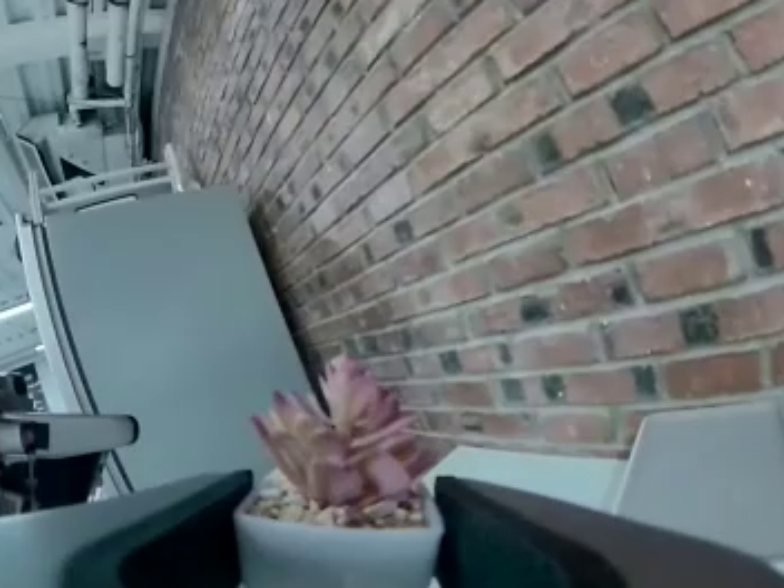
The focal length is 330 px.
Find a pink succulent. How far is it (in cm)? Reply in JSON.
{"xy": [353, 451], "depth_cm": 8.1}
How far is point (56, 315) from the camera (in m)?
0.59
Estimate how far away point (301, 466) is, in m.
0.08
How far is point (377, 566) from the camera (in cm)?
6.9
